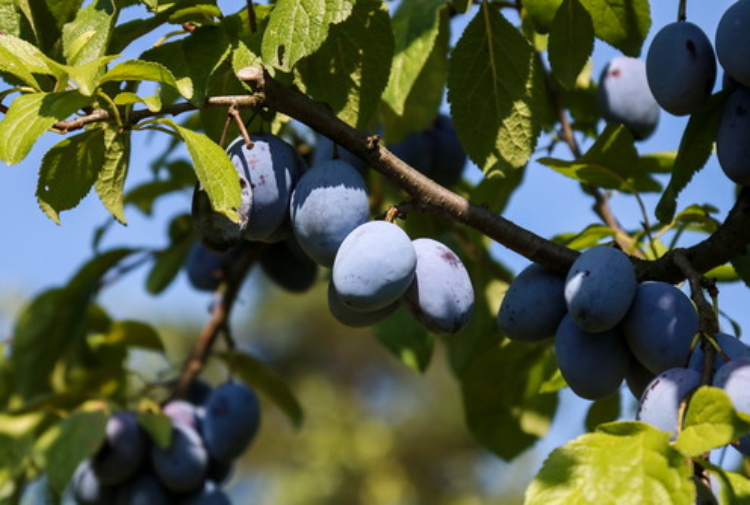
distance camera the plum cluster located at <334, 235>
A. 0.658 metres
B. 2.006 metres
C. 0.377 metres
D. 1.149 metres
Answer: A
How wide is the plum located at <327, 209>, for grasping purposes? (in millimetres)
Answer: 31 millimetres
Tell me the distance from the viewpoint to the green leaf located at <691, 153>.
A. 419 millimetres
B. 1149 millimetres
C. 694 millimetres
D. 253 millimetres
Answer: C
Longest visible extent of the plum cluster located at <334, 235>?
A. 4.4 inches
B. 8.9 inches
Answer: A
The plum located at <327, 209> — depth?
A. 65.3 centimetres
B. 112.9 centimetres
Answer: A
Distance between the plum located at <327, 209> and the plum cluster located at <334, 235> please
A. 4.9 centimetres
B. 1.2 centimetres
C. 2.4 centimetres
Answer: B
